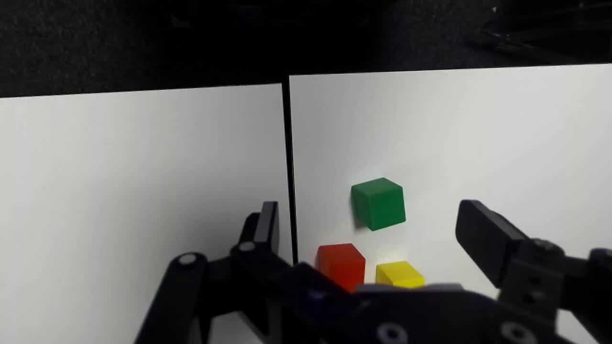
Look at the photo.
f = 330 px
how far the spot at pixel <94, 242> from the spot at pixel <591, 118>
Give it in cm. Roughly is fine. 74 cm
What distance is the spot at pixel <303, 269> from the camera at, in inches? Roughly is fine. 4 in
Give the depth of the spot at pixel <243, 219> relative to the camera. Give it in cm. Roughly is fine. 43 cm
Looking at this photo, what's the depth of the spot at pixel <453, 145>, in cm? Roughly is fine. 47 cm
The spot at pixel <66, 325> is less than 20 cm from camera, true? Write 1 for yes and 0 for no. 0
